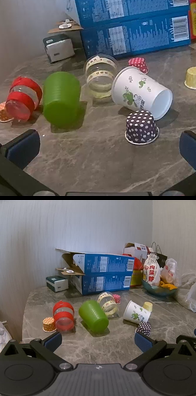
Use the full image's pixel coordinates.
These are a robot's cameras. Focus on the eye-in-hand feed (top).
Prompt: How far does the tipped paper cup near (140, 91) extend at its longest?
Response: Probably 10.0 cm.

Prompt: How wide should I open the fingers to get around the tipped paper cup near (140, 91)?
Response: Just about 5.8 cm.

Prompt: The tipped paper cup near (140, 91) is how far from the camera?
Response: About 32.2 cm.

